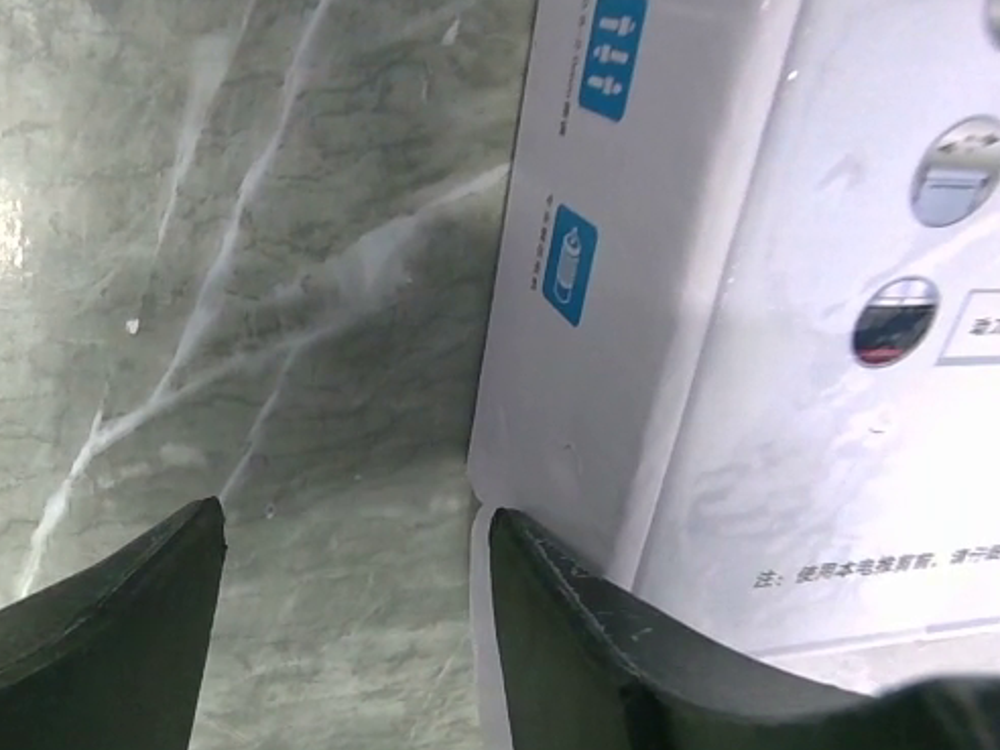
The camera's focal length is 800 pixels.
<question>To get my fingers lined up with the box at (763, 372), which way and how far do I move sideways? In cm, please. Leave out the unit. Use signs: + is right.</question>
<answer>5.7</answer>
